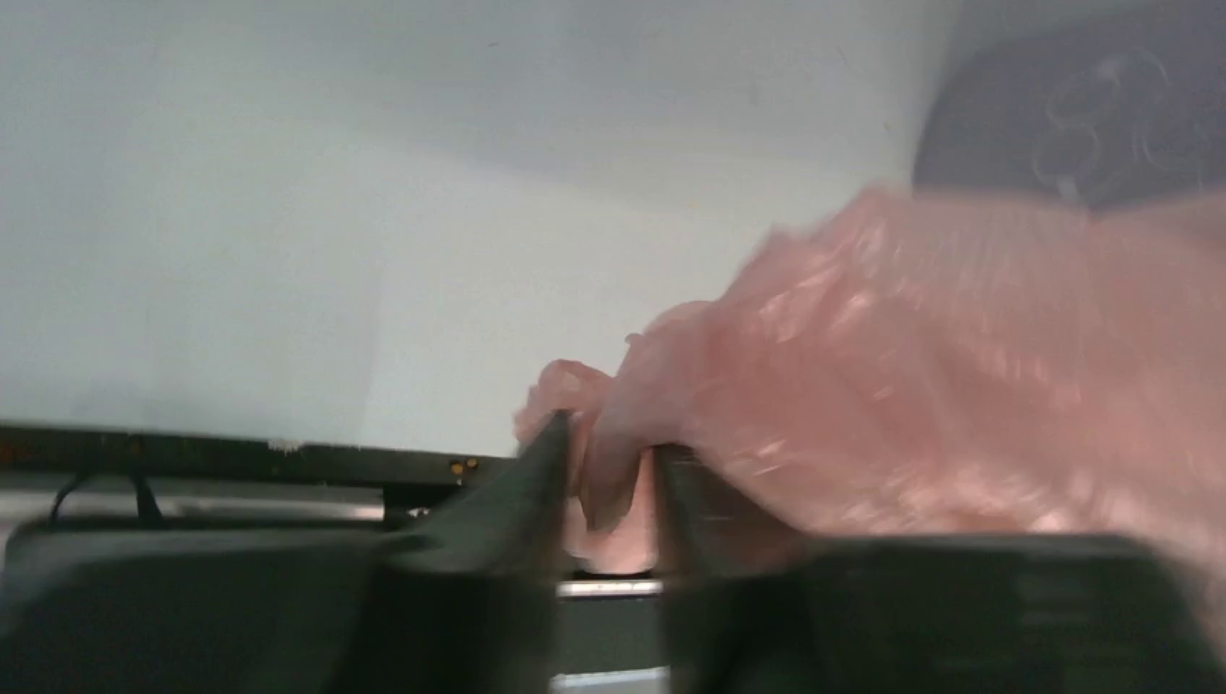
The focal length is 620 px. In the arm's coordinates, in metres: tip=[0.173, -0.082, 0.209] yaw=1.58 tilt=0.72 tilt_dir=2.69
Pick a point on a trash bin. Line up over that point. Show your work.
Trash bin: at (1070, 109)
Spot straight below the gripper: (473, 296)
Error right in the image: about 0.300 m
Error up in the image: about 0.096 m
Image right, in the arm's axes = (cos(yaw), sin(yaw)) = (cos(1.58), sin(1.58)) = (-0.009, 1.000)
Image up, in the arm's axes = (-sin(yaw), cos(yaw)) = (-1.000, -0.009)
Move = error right * image right + error up * image up = 0.300 * (-0.009, 1.000) + 0.096 * (-1.000, -0.009) = (-0.099, 0.299) m
New position = tip + move = (0.173, -0.082) + (-0.099, 0.299) = (0.074, 0.217) m
Distance to move = sqrt((-0.099)^2 + 0.299^2) = 0.315 m
Lined up before the move (within 0.02 m)? 0.315 >= 0.02, so no
